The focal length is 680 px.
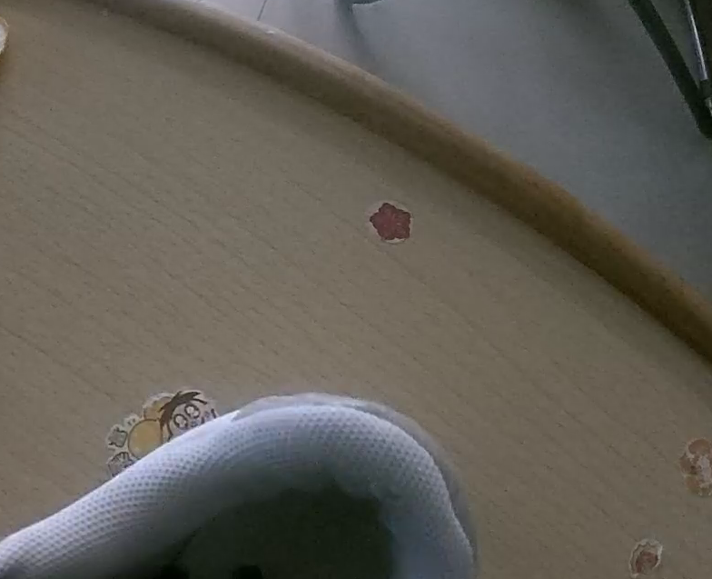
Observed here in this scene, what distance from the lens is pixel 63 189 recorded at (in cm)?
20.8

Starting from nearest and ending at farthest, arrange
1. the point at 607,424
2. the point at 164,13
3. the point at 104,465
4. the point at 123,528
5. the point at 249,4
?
the point at 123,528, the point at 104,465, the point at 607,424, the point at 164,13, the point at 249,4

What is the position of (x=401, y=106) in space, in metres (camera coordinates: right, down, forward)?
(0.017, -0.063, 0.226)

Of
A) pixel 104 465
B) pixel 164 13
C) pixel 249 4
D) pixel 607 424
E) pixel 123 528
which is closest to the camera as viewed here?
pixel 123 528

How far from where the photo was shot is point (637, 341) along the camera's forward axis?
215mm

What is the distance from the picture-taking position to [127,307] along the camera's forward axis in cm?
19.5

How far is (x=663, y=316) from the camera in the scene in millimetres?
219

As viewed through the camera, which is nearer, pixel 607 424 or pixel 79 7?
pixel 607 424

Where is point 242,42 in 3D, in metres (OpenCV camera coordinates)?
(-0.037, -0.091, 0.233)

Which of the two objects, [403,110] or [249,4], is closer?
[403,110]

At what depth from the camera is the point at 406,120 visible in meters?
0.227

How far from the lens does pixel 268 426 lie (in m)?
0.094

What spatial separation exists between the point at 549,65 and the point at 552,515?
0.786m

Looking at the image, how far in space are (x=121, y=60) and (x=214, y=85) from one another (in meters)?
0.038

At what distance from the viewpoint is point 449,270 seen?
214mm

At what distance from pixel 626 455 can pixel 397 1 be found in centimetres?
79.9

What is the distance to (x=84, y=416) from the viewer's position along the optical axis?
0.180 m

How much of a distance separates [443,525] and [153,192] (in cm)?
15.1

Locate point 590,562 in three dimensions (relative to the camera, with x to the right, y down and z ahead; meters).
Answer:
(0.075, 0.077, 0.185)

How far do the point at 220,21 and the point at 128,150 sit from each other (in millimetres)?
62

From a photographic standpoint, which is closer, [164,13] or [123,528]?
[123,528]

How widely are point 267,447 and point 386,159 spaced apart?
151 millimetres

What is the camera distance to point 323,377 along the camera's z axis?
0.639ft
